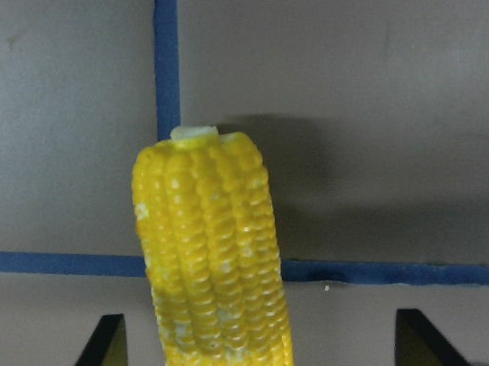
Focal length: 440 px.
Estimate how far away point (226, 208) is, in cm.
13.8
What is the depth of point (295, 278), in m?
0.19
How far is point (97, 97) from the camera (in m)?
0.19
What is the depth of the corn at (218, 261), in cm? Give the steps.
Actual span ≈ 4.5 cm
Edge pixels: (147, 271), (278, 253)
Span in the image = √((278 - 147)² + (271 - 253)²) = 132 px
Distance from the camera = focal length × actual span / span in the image = 440 × 4.5 / 132 = 15.0 cm
